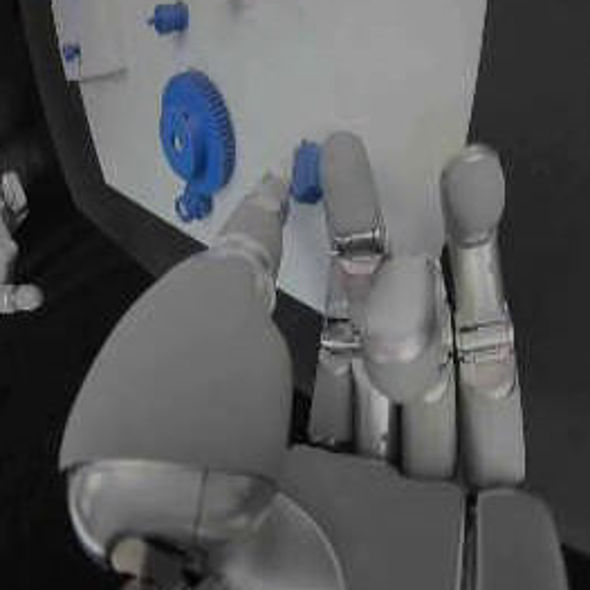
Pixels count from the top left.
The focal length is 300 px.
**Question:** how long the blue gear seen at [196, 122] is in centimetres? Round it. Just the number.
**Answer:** 8

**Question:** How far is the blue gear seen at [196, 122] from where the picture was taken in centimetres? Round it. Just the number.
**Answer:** 15

